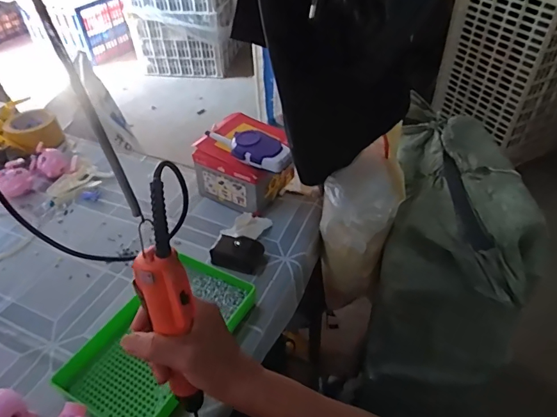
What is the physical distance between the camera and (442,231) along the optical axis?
686mm

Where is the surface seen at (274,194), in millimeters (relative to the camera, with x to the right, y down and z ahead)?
(-7, -27, 775)

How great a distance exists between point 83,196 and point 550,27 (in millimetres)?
1367

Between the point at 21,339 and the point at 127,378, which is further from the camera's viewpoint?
the point at 21,339

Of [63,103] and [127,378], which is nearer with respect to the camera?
[127,378]

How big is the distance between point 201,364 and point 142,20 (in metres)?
2.560

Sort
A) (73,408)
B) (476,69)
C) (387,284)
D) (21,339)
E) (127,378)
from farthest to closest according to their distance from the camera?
(476,69) → (387,284) → (21,339) → (127,378) → (73,408)

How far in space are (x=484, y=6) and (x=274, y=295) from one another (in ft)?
4.329

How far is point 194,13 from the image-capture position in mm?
2377

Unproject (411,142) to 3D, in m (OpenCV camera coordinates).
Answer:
(0.280, -0.140, 0.883)

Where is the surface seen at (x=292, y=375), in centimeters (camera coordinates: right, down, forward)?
(3.5, 42.6, 107.0)

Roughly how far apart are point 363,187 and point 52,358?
48.3 centimetres

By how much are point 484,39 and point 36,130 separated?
1.427m

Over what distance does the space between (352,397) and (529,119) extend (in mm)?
1166

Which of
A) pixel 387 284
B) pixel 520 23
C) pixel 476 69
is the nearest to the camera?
pixel 387 284

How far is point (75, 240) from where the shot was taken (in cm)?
74.3

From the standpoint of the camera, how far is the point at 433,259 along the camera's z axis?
634mm

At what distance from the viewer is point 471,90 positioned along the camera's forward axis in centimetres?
161.4

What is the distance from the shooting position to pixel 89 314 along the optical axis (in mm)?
617

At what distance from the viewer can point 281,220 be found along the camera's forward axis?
2.418 feet

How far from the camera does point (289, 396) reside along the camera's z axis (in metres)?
0.362

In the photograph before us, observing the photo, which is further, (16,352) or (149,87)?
(149,87)

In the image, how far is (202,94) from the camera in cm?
250.1
